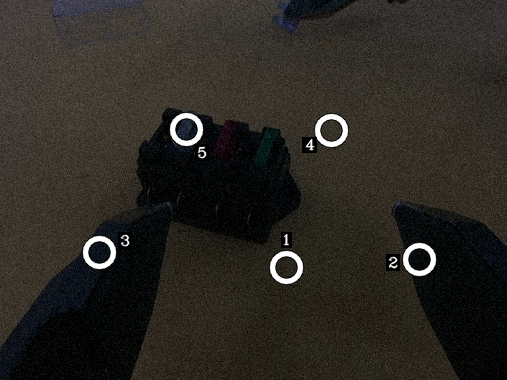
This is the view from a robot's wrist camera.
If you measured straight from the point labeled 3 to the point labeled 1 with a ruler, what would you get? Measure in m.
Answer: approximately 0.091m
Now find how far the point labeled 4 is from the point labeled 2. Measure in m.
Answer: approximately 0.117m
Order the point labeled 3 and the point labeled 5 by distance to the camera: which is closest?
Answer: the point labeled 3
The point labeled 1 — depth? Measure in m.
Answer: approximately 0.141m
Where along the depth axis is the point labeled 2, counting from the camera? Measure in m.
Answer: approximately 0.089m
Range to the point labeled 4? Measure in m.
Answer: approximately 0.192m
